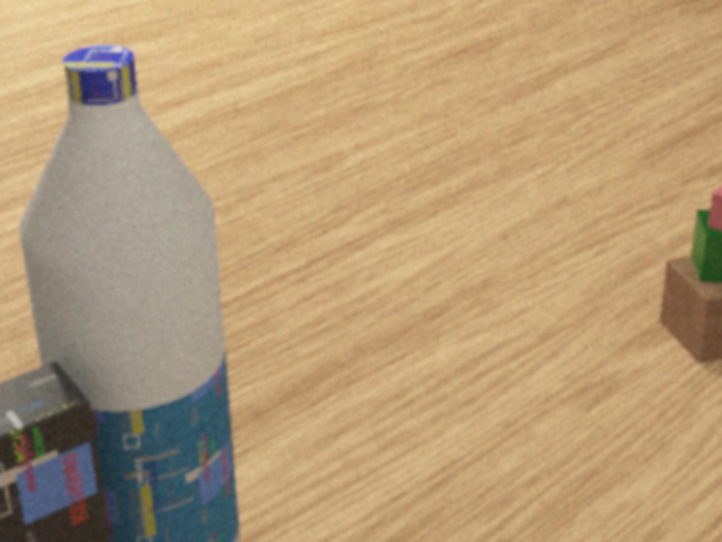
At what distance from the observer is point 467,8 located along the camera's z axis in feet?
4.777

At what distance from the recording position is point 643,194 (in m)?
1.051

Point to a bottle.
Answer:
(140, 347)

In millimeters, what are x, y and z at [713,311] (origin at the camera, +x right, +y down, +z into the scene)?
(240, 28, 819)

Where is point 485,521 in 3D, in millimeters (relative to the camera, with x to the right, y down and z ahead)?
(73, 146, 718)

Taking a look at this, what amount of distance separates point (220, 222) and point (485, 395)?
312 millimetres

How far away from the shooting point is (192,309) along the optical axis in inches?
21.81

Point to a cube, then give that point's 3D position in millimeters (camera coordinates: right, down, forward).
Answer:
[717,313], at (243, 29, 821)

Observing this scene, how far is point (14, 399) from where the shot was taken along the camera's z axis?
533mm

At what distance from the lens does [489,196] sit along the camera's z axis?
1.052 m

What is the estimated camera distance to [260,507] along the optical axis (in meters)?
0.732

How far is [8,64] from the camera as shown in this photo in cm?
131.8

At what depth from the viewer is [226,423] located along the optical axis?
2.008 ft
